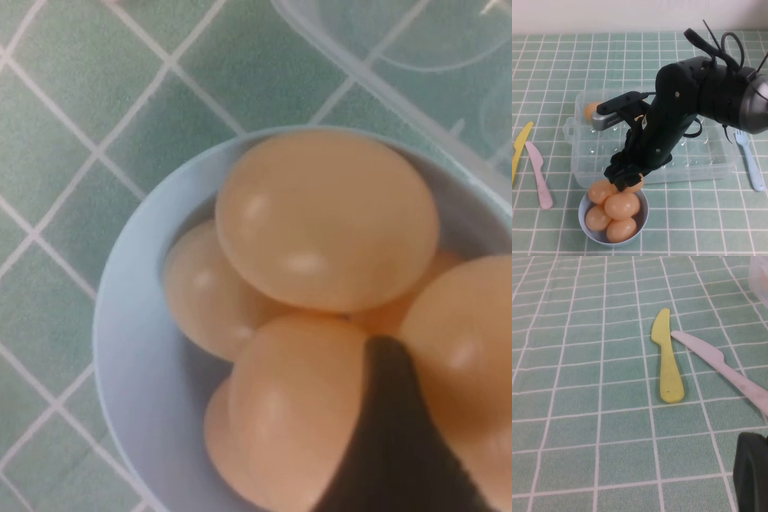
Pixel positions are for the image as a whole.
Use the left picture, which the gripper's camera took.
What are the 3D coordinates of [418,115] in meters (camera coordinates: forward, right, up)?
(0.193, 0.049, 0.043)

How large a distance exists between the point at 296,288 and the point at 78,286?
0.117 m

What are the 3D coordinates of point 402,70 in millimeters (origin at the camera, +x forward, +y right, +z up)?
(194, 44, 56)

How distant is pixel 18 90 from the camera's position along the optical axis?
0.235 meters

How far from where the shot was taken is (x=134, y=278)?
180 mm

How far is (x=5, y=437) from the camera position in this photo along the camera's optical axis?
25.1cm

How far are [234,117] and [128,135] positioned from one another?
0.128 ft

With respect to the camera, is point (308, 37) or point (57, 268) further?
point (57, 268)

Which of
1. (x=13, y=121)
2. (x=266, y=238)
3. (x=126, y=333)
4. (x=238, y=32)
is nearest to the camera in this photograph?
(x=266, y=238)

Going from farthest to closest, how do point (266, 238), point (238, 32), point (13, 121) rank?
point (13, 121), point (238, 32), point (266, 238)

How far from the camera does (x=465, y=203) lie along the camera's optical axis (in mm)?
157

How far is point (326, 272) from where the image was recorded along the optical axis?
0.463 feet

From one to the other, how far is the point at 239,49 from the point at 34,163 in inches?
3.36

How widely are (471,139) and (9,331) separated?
0.582 feet

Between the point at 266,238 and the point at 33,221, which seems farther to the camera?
the point at 33,221

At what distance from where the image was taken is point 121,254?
0.567 feet

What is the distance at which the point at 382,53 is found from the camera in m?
0.196

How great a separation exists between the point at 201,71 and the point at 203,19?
0.016m

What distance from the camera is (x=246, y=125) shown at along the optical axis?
212mm

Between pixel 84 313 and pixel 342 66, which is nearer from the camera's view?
pixel 342 66

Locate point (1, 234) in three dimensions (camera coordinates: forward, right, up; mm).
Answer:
(243, -94, 8)

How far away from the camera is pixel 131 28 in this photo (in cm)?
21.9

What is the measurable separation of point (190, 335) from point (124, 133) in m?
0.083
